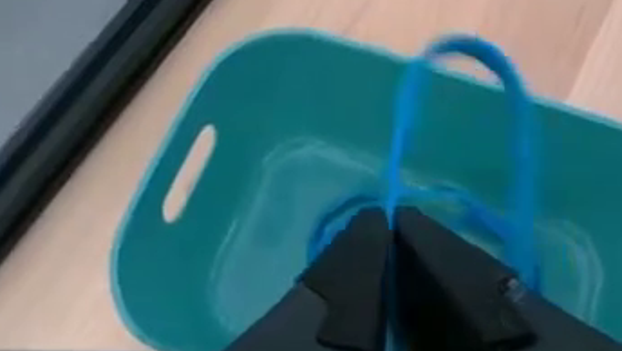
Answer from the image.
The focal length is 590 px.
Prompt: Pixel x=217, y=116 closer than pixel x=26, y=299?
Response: Yep.

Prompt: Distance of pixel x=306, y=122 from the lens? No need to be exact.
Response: 22 centimeters.

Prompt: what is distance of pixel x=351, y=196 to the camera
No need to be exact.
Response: 22 centimeters.

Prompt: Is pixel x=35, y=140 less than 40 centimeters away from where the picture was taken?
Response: Yep.

